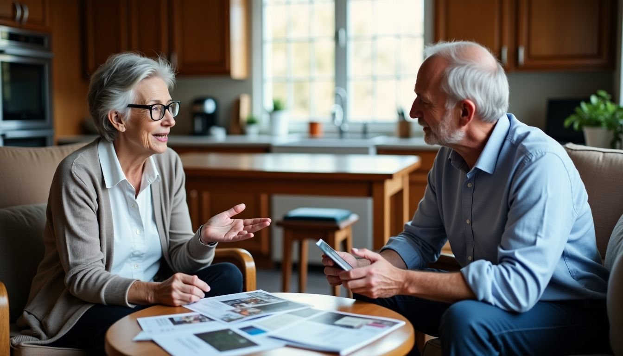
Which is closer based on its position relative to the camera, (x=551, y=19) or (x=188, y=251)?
(x=188, y=251)

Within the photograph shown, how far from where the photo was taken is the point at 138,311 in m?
1.63

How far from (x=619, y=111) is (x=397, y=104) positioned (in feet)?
7.59

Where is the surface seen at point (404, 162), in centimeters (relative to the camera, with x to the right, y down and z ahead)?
(49, -8, 333)

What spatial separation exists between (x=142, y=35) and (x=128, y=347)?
428cm

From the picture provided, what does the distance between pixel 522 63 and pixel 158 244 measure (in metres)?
3.23

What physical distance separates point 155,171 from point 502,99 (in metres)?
1.10

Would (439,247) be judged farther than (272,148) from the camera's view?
No

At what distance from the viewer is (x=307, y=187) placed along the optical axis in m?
3.10

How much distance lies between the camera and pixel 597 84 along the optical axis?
4.54 meters

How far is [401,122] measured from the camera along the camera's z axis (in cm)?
471

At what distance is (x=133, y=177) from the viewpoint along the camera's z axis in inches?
80.1

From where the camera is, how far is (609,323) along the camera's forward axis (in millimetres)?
1560

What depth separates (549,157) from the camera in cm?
161

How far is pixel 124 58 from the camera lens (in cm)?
195

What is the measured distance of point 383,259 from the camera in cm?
162

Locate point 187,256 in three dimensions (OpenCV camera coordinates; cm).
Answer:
(-40, 25, 205)

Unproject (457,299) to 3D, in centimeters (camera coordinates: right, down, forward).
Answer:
(36, 30, 155)

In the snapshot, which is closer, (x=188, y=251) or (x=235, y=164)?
(x=188, y=251)

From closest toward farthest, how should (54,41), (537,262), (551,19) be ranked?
(537,262) < (551,19) < (54,41)

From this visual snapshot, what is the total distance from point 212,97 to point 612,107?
11.0 feet

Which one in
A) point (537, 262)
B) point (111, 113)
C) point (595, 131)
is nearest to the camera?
point (537, 262)

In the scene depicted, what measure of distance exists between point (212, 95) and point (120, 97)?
3557 millimetres
